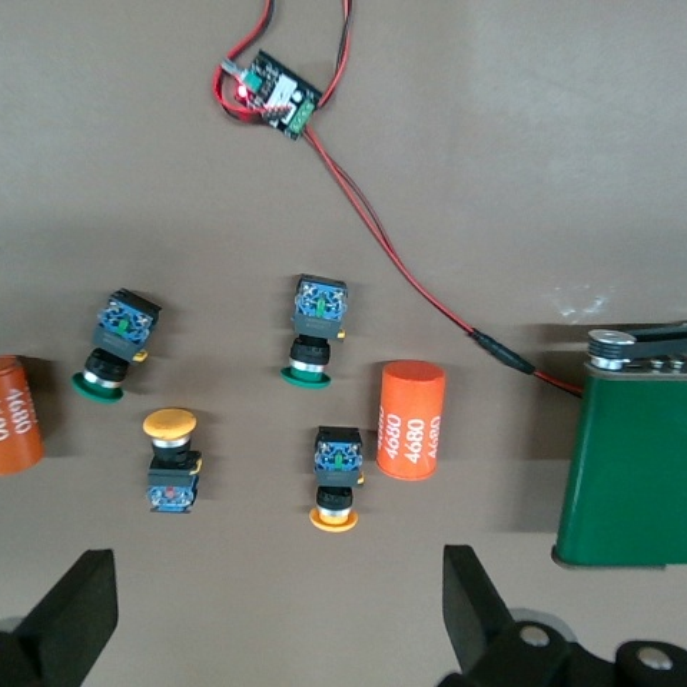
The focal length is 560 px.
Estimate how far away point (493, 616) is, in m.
0.115
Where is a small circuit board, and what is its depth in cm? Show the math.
Pixel: (276, 89)
Endpoints: (243, 71), (309, 117)
Span in pixels = √((309 − 243)² + (117 − 71)²) = 80 px
Actual span ≈ 5.0 cm
Depth = focal length × actual span / span in pixels = 560 × 5.0 / 80 = 35.0 cm
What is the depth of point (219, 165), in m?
0.383
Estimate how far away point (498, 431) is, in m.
0.454
